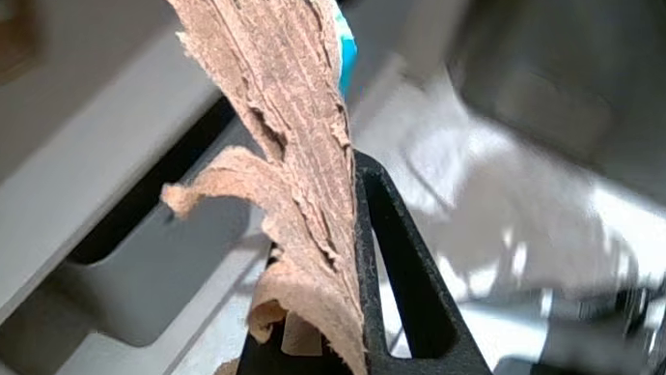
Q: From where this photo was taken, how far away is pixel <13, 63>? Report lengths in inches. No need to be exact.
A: 19 inches, roughly.
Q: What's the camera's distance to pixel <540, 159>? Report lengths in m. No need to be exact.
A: The depth is 1.07 metres.
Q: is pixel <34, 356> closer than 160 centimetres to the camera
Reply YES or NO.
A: YES
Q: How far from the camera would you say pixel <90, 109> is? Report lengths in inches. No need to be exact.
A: Looks like 19 inches.
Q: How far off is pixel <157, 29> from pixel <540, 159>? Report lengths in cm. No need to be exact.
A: Close to 74 centimetres.
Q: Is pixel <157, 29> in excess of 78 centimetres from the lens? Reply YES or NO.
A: NO
